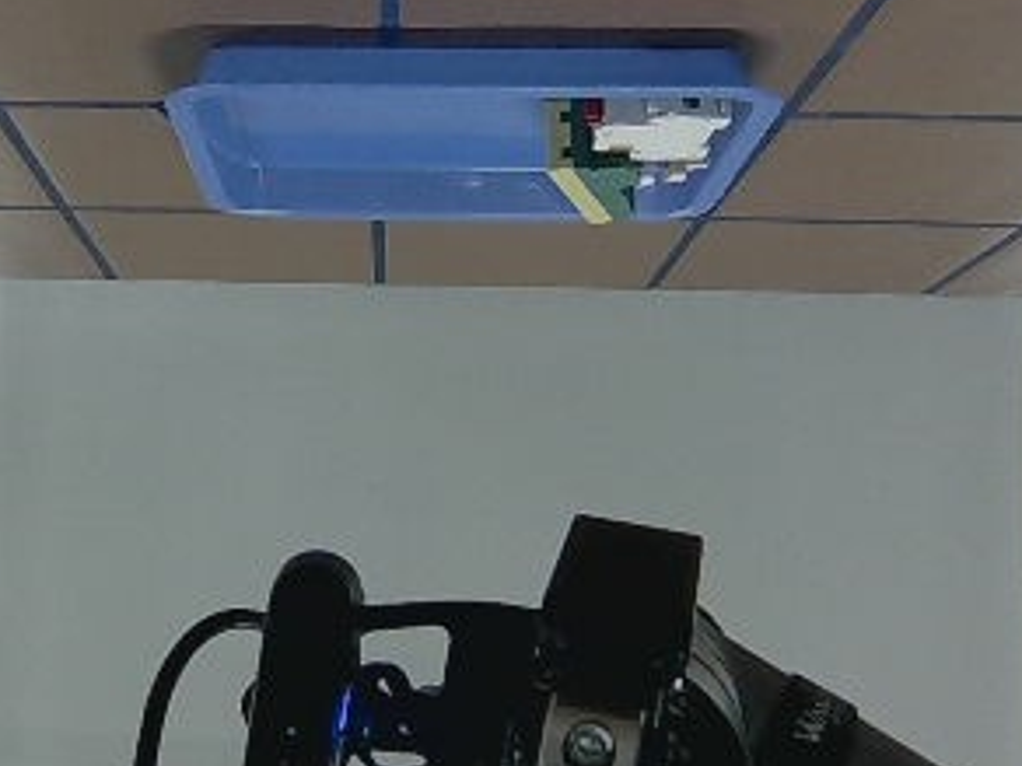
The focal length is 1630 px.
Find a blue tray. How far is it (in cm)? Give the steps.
Position in the image: (295, 127)
Endpoints: (176, 130), (764, 135)
Size in pixels = sqrt((764 - 176)**2 + (135 - 130)**2) = 588 px
Physical size ~ 33.5 cm
Depth = focal length * physical size / size in pixels = 1630 * 33.5 / 588 = 92.9 cm
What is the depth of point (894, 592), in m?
2.436
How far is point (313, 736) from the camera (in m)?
0.416
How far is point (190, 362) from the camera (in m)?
2.569
